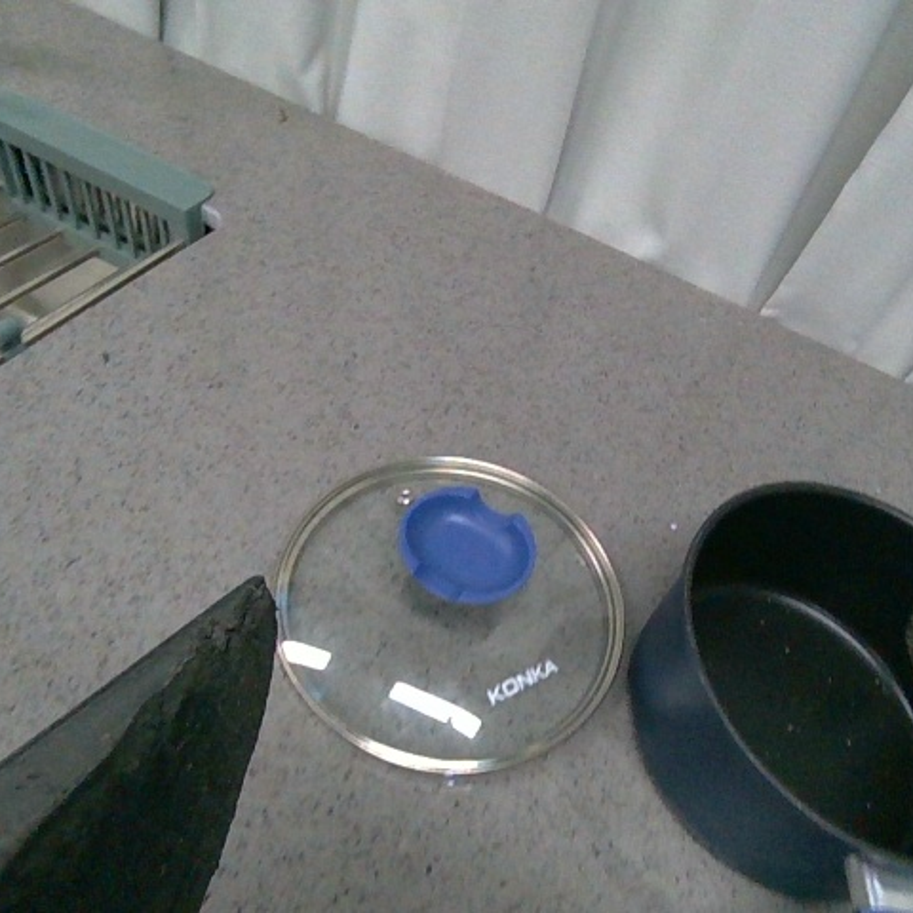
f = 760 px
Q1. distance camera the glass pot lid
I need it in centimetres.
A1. 36.5 centimeters

